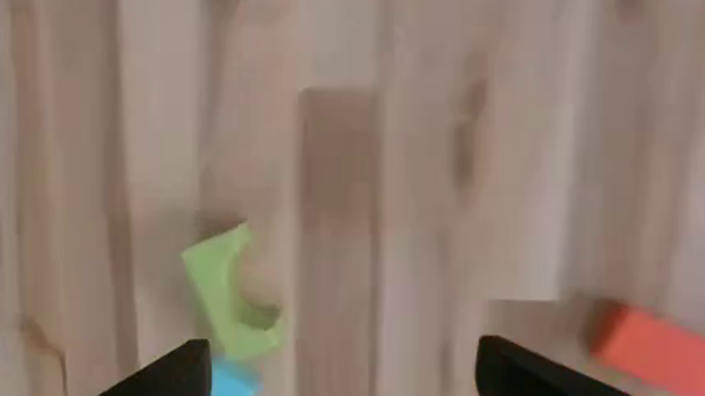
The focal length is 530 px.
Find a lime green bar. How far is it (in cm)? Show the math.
Pixel: (245, 325)
Edge pixels: (213, 238), (256, 354)
Apparent size = √((256 − 213)² + (354 − 238)²) = 124 px
Physical size ≈ 6.0 cm
Distance = focal length × physical size / apparent size = 530 × 6.0 / 124 = 25.6 cm
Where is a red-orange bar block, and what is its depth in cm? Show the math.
Pixel: (645, 347)
Edge pixels: (654, 386), (680, 327)
Apparent size = √((680 − 654)² + (386 − 327)²) = 64 px
Physical size ≈ 3.0 cm
Distance = focal length × physical size / apparent size = 530 × 3.0 / 64 = 24.8 cm
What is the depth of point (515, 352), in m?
0.10
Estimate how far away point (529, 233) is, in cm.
26.2
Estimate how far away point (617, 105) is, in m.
0.25
